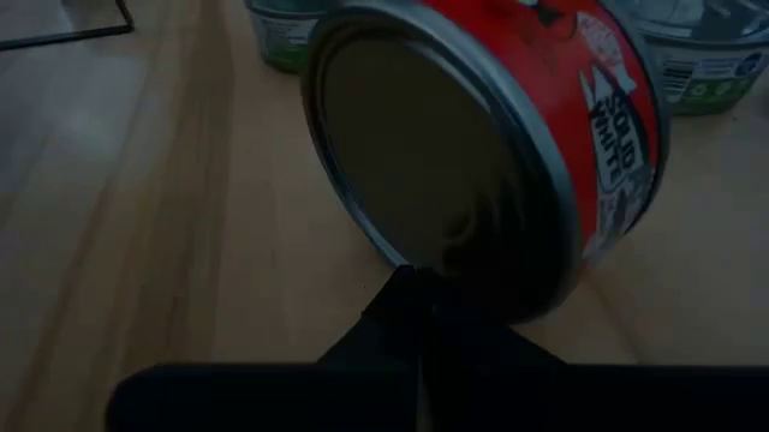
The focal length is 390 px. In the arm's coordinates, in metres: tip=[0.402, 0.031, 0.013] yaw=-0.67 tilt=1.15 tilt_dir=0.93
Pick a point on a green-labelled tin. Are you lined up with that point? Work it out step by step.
Green-labelled tin: pixel (705, 35)
Spot straight below the gripper: (423, 287)
Gap right in the picture ≈ 0.123 m
Gap up in the picture ≈ 0.100 m
Picture right, in the arm's axes = (cos(yaw), sin(yaw)) = (cos(-0.67), sin(-0.67)) = (0.784, -0.621)
Picture up, in the arm's axes = (-sin(yaw), cos(yaw)) = (0.621, 0.784)
Move = gap right × picture right + gap up × picture up = 0.123 × (0.784, -0.621) + 0.100 × (0.621, 0.784) = (0.159, 0.002) m
Target = tip + move = (0.402, 0.031) + (0.159, 0.002) = (0.561, 0.033) m
Length of the move = √(0.159² + 0.002²) = 0.159 m
Lined up (within 0.02 m)? 0.159 ≥ 0.02, so no
